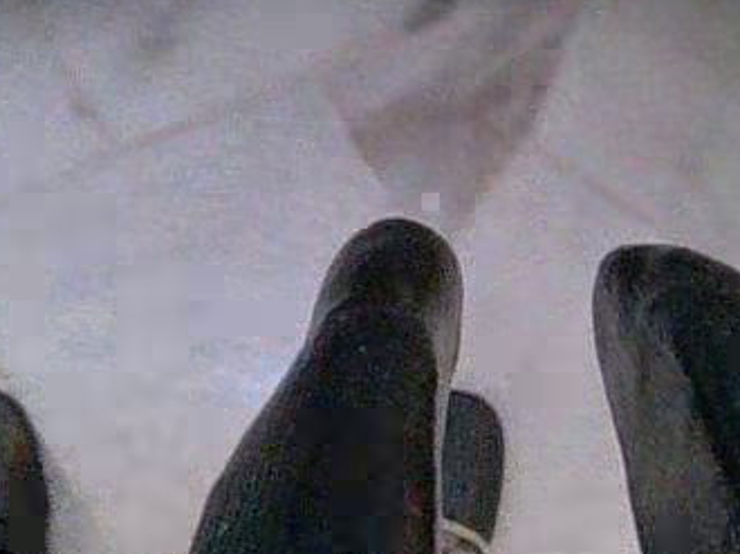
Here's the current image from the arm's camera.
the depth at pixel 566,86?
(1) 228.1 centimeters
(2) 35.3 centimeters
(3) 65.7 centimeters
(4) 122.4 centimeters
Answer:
3
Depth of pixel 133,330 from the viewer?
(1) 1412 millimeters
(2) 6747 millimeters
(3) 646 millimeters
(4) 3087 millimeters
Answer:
3
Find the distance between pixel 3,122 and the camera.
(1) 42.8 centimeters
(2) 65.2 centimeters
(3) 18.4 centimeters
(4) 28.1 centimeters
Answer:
2
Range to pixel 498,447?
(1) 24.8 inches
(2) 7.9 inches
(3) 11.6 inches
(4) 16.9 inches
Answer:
1
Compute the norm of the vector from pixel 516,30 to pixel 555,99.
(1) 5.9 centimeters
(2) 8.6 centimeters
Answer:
1
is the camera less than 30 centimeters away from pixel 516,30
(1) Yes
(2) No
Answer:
2
